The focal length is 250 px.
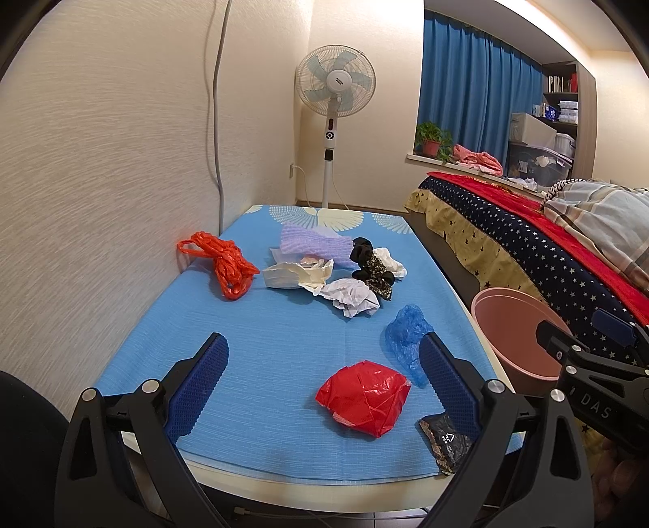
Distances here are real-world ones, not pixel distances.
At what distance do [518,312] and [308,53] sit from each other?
166.7cm

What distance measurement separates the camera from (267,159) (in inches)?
33.18

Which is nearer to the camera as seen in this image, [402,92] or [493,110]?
[402,92]

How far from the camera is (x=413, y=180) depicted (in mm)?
1640

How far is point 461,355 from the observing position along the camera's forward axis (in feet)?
0.899

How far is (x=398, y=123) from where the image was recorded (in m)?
1.438

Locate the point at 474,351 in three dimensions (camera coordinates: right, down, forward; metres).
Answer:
(0.195, 0.112, 0.270)

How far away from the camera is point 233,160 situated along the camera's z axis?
526 mm

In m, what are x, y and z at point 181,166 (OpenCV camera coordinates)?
(-0.222, -0.153, 0.321)

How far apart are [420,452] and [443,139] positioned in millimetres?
2142

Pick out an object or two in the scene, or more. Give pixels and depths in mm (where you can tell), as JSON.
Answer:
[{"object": "puffed red bag", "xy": [363, 398], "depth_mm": 195}, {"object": "table", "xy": [259, 473], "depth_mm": 145}, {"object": "blue cloth", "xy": [263, 365], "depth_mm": 251}, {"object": "crinkled blue plastic cover", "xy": [405, 337], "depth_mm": 275}, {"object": "grey cable", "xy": [215, 122]}, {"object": "black patterned scrap", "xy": [371, 268], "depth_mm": 390}]

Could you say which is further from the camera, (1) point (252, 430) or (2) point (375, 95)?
(2) point (375, 95)

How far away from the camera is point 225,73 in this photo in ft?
1.191

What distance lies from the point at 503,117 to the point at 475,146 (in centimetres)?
53.5

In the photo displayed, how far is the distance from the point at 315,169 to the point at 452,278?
3.852 ft

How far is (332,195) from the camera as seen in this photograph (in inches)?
66.91

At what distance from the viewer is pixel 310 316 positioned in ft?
1.086
